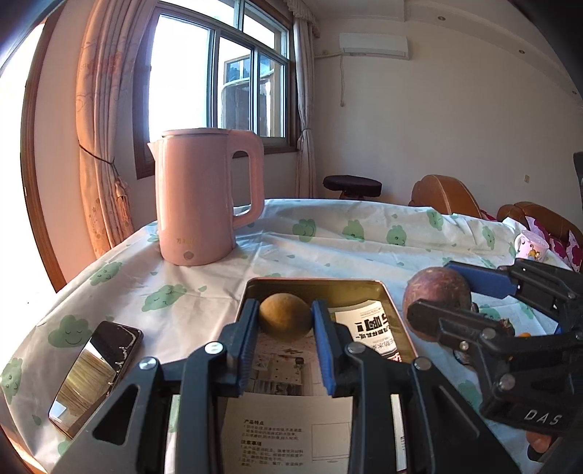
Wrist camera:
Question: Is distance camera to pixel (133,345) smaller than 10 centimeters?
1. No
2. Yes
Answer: 1

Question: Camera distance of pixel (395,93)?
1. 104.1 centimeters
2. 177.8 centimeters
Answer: 2

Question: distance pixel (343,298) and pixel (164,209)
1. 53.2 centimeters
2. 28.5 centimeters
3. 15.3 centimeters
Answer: 2

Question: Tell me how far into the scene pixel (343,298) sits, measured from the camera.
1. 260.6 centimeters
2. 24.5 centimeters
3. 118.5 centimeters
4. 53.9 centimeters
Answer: 2

